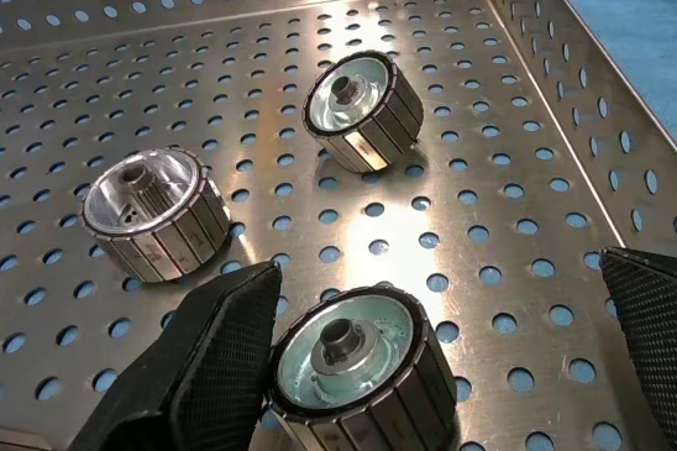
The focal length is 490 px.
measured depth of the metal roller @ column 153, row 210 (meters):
0.140
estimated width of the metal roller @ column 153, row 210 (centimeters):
3.5
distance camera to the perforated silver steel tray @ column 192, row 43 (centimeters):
23.9
